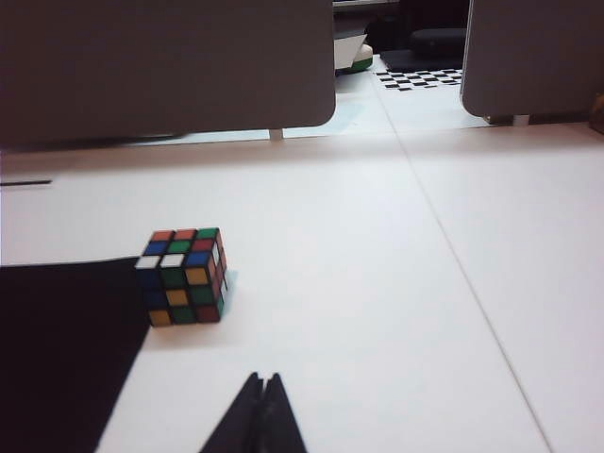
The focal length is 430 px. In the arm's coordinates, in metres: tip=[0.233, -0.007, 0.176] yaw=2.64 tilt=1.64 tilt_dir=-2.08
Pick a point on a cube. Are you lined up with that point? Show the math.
Cube: at (181, 264)
Where the gripper would land if lowered straight down: below the picture
Gap right in the picture ≈ -0.097 m
Gap up in the picture ≈ 0.204 m
Picture right, in the arm's axes = (cos(yaw), sin(yaw)) = (cos(2.64), sin(2.64)) = (-0.877, 0.481)
Picture up, in the arm's axes = (-sin(yaw), cos(yaw)) = (-0.481, -0.877)
Move = gap right × picture right + gap up × picture up = -0.097 × (-0.877, 0.481) + 0.204 × (-0.481, -0.877) = (-0.013, -0.226) m
Target = tip + move = (0.233, -0.007) + (-0.013, -0.226) = (0.220, -0.233) m
Distance to move = √((-0.013)² + (-0.226)²) = 0.226 m
Lined up (within 0.02 m)? 0.226 ≥ 0.02, so no
